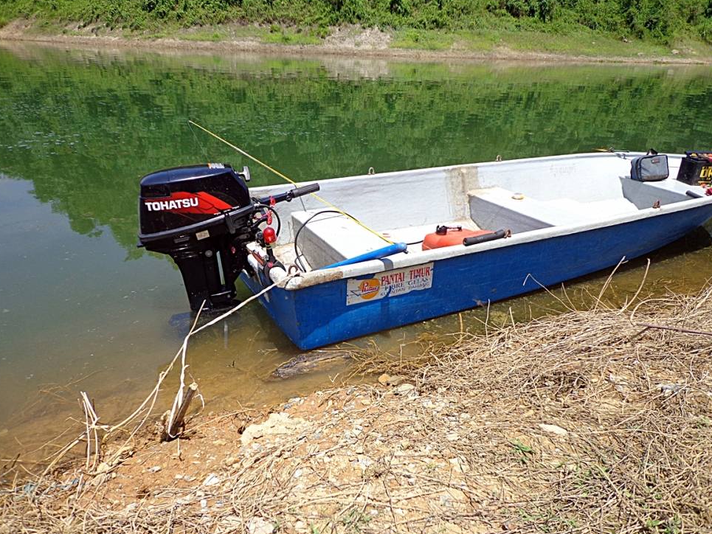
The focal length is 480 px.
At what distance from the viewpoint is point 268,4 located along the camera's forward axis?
98.8 feet

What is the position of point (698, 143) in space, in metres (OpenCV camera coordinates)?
(8.72, -3.15, 12.22)

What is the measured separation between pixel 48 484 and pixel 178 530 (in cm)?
89

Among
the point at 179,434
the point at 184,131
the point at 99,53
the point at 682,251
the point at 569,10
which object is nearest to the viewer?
the point at 179,434

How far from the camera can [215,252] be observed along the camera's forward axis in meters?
3.80

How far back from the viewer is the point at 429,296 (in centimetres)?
431

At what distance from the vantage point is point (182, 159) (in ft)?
29.8

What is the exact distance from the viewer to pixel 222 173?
11.8ft

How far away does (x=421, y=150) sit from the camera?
10.7m

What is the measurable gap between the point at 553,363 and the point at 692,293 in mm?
3218

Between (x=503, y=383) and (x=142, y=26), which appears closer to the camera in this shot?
(x=503, y=383)

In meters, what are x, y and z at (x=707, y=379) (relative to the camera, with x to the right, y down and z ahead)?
(2.11, 0.67, 2.88)

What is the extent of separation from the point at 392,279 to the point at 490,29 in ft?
111

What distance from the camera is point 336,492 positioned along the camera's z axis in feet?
7.53

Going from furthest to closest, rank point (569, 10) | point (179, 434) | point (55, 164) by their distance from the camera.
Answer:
point (569, 10) > point (55, 164) > point (179, 434)

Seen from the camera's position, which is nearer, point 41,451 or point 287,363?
point 41,451

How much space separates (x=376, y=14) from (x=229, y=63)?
11.4 m

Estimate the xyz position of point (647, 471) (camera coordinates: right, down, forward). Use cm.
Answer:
(139, 97, 228)

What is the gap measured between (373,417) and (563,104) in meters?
17.3

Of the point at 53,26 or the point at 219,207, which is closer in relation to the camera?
the point at 219,207

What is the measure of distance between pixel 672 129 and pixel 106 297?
15429 millimetres

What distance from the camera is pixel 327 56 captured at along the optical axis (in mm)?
29019

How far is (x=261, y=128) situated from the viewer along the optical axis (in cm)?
1201
